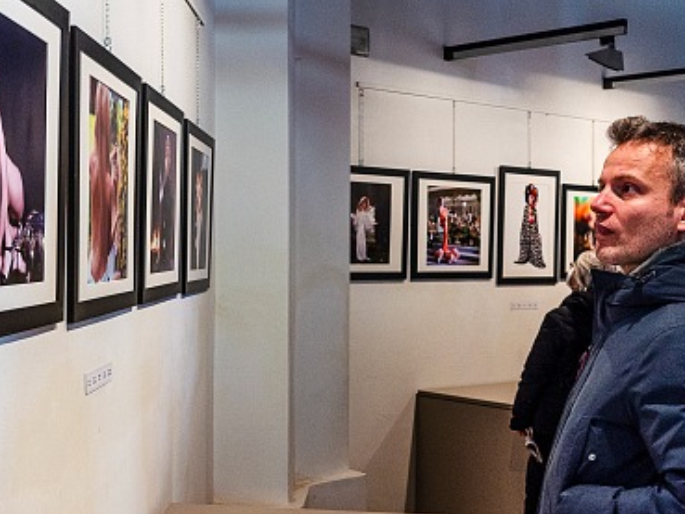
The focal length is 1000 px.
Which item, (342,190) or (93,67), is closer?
(93,67)

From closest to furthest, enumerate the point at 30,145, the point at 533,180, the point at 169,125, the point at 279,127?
the point at 30,145
the point at 169,125
the point at 279,127
the point at 533,180

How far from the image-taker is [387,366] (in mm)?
6237

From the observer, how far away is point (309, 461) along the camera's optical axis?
5123 mm

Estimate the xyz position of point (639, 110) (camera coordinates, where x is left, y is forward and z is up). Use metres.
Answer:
(-2.24, 8.10, 1.12)

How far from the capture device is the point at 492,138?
271 inches

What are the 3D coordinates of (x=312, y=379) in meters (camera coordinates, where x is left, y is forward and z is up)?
(0.15, 5.12, -0.62)

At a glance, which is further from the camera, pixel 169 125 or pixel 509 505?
pixel 509 505

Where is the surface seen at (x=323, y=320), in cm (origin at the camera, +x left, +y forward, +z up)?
(10, 517, -32)

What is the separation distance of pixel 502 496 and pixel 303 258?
197cm

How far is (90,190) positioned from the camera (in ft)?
7.36

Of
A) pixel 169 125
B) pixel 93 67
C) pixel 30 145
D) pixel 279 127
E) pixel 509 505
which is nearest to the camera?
pixel 30 145

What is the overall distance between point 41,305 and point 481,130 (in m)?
5.25

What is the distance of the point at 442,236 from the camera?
21.5 ft

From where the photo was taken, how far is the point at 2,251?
5.40 feet

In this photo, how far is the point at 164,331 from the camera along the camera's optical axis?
130 inches

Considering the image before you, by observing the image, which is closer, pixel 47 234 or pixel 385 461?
pixel 47 234

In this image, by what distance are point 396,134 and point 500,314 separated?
153 cm

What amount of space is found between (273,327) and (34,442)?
269 cm

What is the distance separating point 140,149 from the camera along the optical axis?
2.78m

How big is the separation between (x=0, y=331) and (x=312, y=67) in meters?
3.57

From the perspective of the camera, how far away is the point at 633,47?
8025 mm

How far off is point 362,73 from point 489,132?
3.96ft
